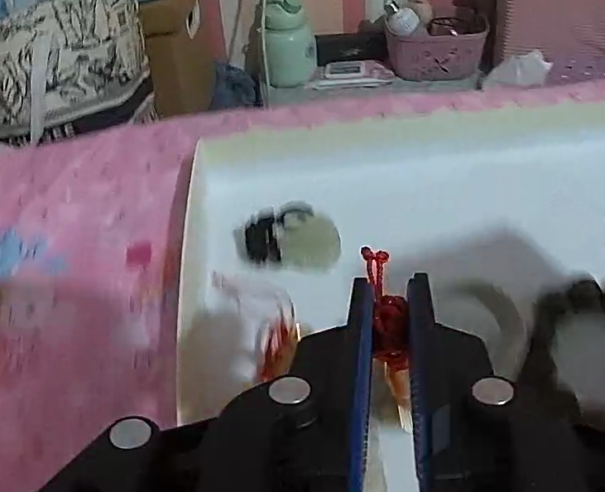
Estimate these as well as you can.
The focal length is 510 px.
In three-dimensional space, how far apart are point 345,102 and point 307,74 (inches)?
23.8 in
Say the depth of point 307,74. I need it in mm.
926 mm
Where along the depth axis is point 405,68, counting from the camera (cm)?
90.7 cm
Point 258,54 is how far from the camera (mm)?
929 mm
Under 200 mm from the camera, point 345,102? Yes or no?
No
